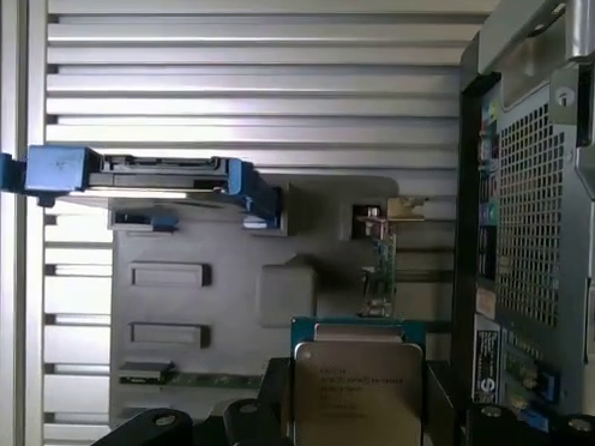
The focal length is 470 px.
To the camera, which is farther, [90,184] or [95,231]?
[95,231]

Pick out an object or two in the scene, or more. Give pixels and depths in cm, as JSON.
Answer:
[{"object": "fixture tray", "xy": [236, 295], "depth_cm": 36.1}, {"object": "case", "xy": [534, 223], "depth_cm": 24.2}, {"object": "cpu", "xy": [356, 393], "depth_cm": 13.5}]

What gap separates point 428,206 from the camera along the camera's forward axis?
1.182 feet

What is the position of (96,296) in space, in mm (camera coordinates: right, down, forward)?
(-159, 59, 378)

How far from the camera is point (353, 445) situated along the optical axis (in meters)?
0.134

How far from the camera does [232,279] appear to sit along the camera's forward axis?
1.188 feet

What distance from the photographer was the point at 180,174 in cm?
21.7

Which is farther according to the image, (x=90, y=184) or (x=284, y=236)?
(x=284, y=236)

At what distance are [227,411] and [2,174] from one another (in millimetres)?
168

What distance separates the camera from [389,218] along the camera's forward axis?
0.237 m

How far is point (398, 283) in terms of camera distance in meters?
0.360

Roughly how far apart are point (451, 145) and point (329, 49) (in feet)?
0.393

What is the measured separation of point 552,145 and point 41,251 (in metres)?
0.370

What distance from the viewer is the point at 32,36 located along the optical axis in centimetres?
38.8

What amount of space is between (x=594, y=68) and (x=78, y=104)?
1.167 feet

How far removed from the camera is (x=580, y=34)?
0.198 metres

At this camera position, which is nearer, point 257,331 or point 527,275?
point 527,275

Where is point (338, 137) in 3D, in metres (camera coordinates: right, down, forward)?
(0.032, -0.066, 0.366)
